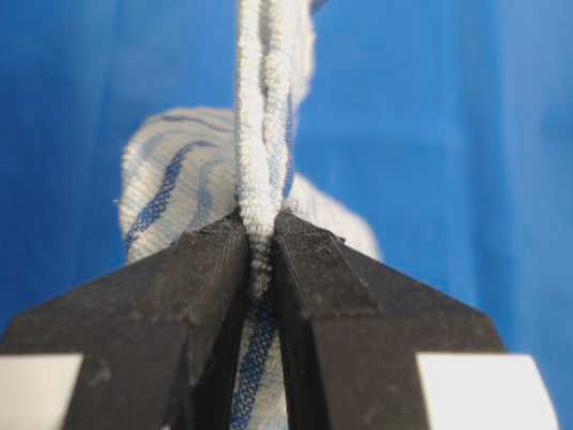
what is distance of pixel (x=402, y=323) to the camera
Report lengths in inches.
Its depth is about 3.4 inches.
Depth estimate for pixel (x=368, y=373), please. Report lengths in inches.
3.0 inches.
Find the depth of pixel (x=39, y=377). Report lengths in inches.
Depth: 2.9 inches.
